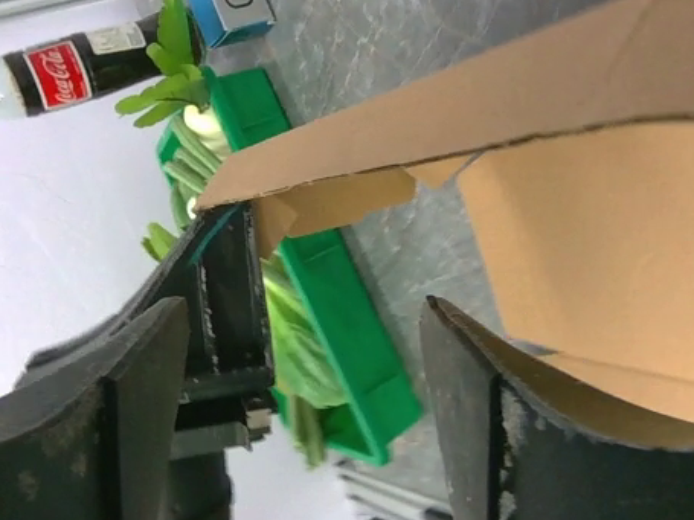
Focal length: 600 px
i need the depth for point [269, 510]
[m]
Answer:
0.76 meters.
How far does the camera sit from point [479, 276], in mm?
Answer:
396 millimeters.
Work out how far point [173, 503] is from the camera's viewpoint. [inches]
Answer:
9 inches.
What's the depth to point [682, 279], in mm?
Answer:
266 millimeters.
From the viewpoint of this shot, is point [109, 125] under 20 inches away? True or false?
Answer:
False.
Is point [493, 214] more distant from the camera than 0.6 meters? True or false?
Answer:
False.
